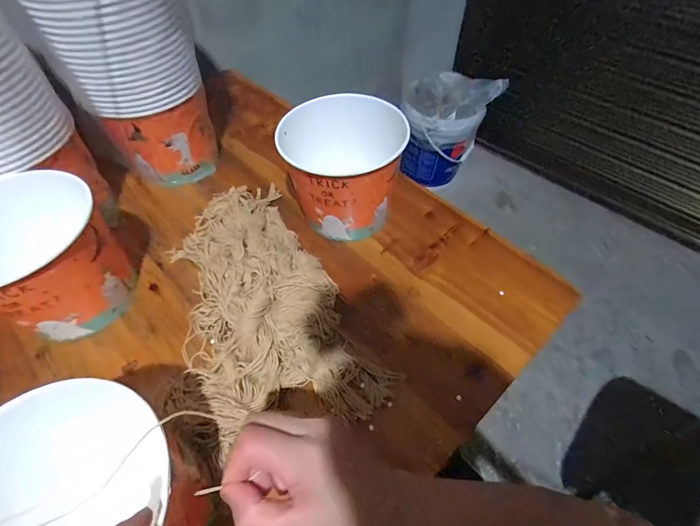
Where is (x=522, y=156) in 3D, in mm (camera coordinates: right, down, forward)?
(710, -441, 1469)

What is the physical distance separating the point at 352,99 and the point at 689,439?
0.877 m

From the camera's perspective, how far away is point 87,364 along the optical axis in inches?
16.15

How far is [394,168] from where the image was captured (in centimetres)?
43.3

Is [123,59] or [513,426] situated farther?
[513,426]

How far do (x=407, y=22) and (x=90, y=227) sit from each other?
1203 millimetres

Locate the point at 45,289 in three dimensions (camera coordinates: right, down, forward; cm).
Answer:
(-29.9, 2.6, 34.9)

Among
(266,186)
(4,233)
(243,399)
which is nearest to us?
(243,399)

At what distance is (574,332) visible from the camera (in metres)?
1.091

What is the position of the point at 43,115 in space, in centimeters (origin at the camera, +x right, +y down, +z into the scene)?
(-36.3, -17.4, 42.2)

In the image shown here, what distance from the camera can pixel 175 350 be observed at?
41.9cm

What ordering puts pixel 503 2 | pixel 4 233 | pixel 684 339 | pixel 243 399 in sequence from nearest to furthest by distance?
pixel 243 399, pixel 4 233, pixel 684 339, pixel 503 2

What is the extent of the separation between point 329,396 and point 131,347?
247mm

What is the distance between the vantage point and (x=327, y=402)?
37.3cm

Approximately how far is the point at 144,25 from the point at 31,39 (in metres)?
0.124

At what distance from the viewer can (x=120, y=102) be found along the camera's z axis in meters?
0.461

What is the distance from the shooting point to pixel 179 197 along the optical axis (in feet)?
1.865

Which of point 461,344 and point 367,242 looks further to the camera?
point 367,242

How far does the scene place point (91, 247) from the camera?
0.380 m

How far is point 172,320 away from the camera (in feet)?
1.456

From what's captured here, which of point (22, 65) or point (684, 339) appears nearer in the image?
point (22, 65)

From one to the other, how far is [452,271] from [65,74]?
0.543 meters

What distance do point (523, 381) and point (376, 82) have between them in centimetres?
110.7
